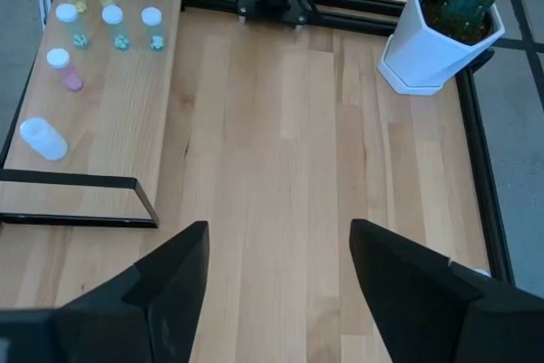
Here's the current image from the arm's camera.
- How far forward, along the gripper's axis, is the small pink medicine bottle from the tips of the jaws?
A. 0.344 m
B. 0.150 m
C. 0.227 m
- A. 0.344 m
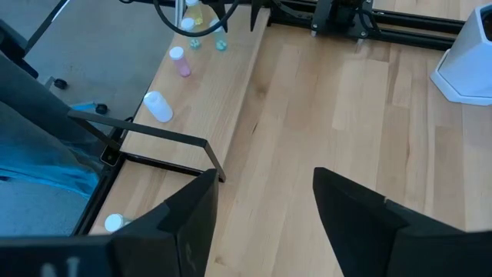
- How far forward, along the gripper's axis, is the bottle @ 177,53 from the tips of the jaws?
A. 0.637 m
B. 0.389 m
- B. 0.389 m
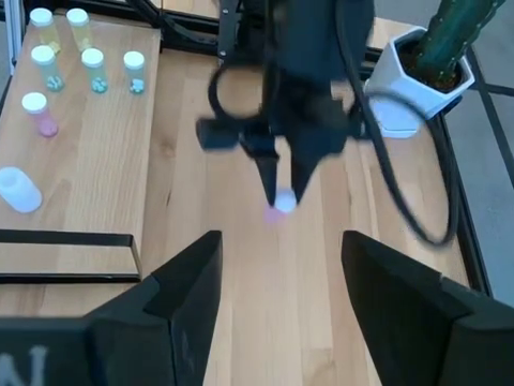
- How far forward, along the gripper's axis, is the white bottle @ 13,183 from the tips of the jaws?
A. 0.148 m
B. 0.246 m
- B. 0.246 m
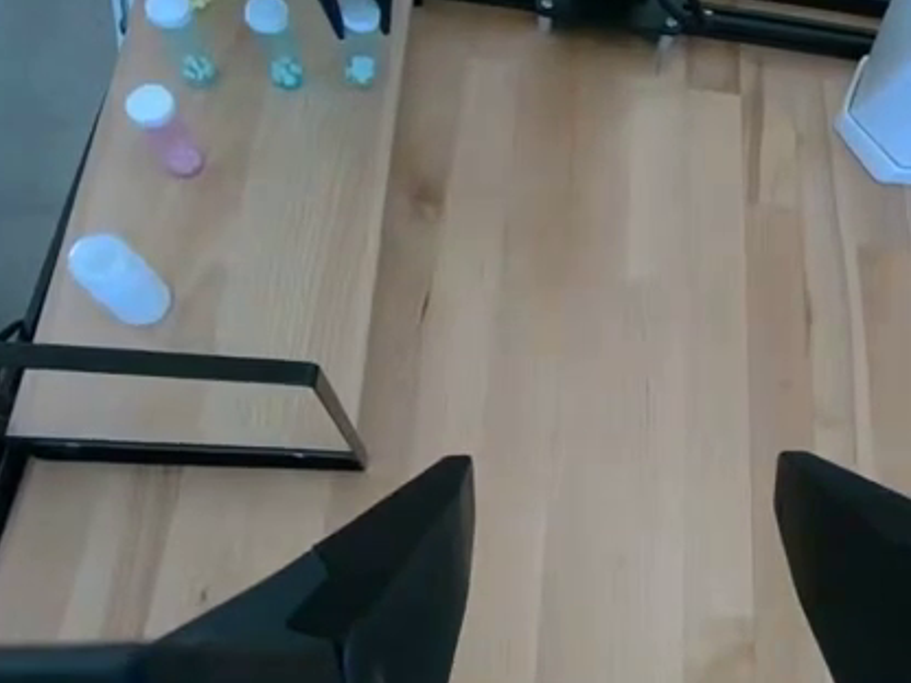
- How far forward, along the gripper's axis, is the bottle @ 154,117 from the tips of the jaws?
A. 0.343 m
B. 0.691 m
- A. 0.343 m
